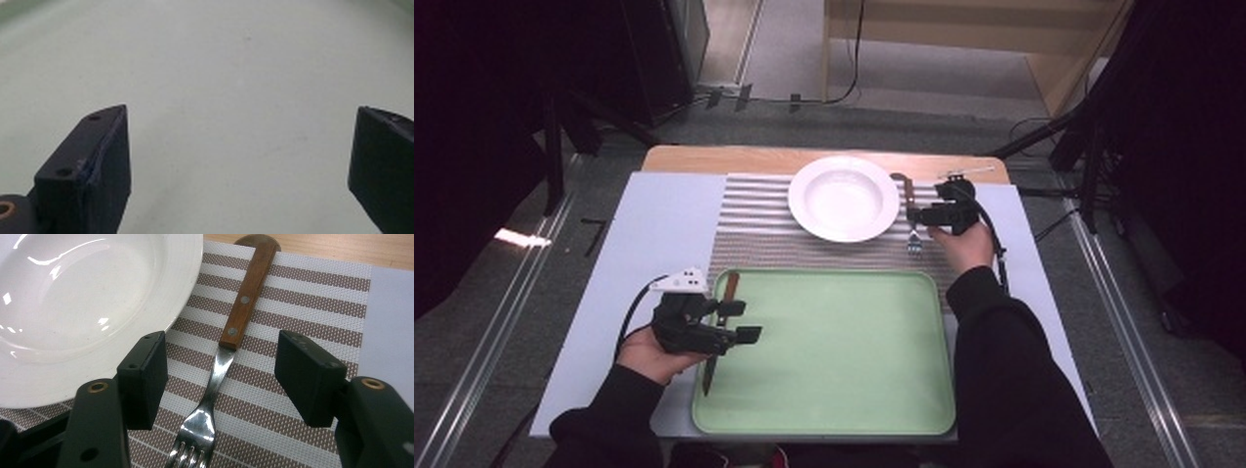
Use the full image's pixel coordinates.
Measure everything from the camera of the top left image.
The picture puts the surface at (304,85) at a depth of 239 mm.
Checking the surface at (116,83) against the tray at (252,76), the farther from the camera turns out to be the tray at (252,76).
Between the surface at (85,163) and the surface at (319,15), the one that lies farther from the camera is the surface at (319,15).
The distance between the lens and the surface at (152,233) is 152 mm.
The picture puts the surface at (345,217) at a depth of 193 mm.
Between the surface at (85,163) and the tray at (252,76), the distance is 163 mm.
